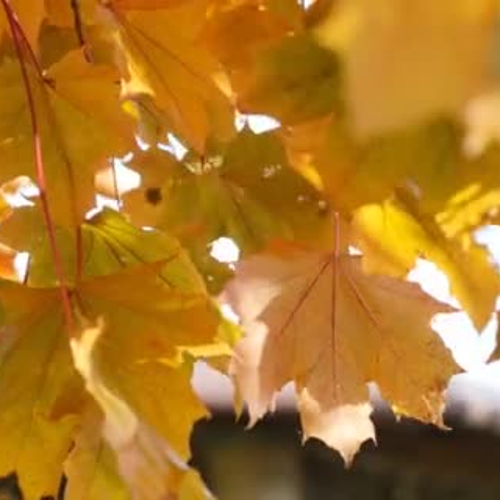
The maple leaf at (336, 342) — how wide is it in reality? Use a full sentence. -> The real width of the maple leaf at (336, 342) is roughly 12.1 cm.
How far away does the maple leaf at (336, 342) sit from the point where this was shot? Use a full sentence. -> The maple leaf at (336, 342) sits 119.6 cm from the camera.
